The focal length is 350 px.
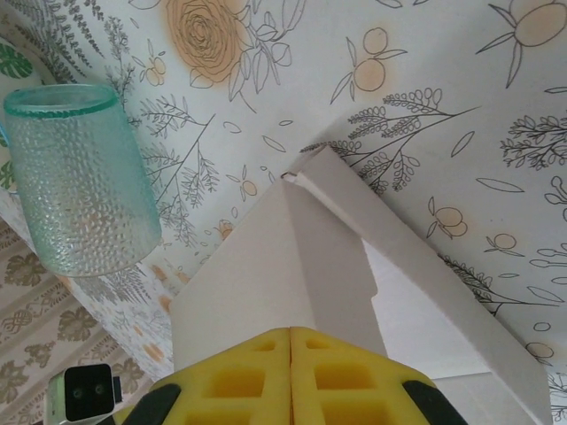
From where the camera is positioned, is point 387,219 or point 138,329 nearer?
point 387,219

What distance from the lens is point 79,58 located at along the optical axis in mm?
209

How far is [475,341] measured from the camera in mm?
128

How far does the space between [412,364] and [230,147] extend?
0.15 m

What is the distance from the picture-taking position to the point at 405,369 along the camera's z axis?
0.07 meters

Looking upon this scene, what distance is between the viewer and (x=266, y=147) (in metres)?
0.16

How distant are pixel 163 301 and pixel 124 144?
21.6cm

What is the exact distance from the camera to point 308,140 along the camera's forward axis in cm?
14.8

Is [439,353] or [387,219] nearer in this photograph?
[387,219]

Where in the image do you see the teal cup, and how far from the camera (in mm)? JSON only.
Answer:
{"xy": [80, 177], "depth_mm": 182}

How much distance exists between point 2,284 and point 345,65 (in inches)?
30.16

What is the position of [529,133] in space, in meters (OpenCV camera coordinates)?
(0.072, -0.023, 0.102)

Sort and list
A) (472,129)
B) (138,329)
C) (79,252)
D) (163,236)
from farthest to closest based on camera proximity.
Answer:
(138,329) > (163,236) > (79,252) > (472,129)

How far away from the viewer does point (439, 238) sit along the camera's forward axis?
0.14m

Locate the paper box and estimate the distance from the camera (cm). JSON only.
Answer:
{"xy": [283, 266], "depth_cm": 13.0}

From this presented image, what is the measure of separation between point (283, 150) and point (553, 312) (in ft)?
0.41

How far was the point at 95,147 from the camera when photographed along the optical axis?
0.597 ft

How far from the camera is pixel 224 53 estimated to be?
0.15 m

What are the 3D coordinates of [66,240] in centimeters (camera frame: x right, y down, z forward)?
(-12.4, 1.6, 19.3)
